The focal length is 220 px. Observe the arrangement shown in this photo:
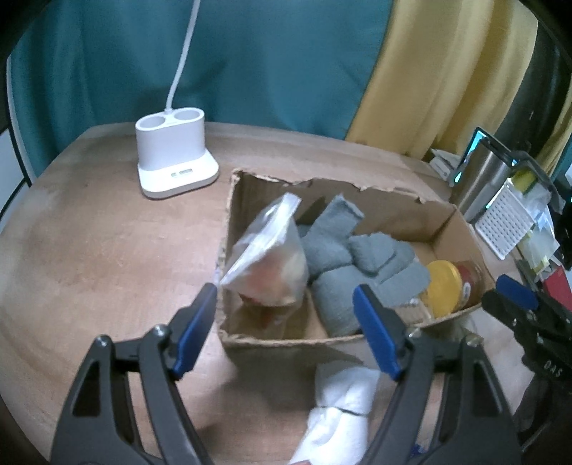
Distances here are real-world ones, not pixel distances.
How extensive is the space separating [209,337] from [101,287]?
112 millimetres

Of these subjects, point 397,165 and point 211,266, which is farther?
point 397,165

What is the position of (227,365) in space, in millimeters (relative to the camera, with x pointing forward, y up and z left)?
(132, -96, 42)

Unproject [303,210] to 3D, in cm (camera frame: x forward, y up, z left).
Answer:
(19.7, 1.8, -1.6)

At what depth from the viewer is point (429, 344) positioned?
0.197 feet

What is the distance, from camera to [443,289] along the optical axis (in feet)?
0.521

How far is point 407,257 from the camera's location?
0.571ft

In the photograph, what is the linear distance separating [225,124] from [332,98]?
0.710 feet

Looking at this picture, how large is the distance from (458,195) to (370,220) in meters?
0.286

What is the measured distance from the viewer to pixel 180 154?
24.2 centimetres

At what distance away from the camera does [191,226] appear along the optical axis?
20.8 cm

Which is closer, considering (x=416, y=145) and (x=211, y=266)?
(x=211, y=266)

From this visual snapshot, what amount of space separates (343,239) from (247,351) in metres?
0.113

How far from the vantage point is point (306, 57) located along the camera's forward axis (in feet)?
0.948

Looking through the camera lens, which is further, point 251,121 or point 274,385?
point 251,121

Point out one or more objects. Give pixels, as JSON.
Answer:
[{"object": "cardboard box", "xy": [322, 337]}]

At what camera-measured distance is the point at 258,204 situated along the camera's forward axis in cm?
18.5

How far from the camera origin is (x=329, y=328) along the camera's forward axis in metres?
0.151
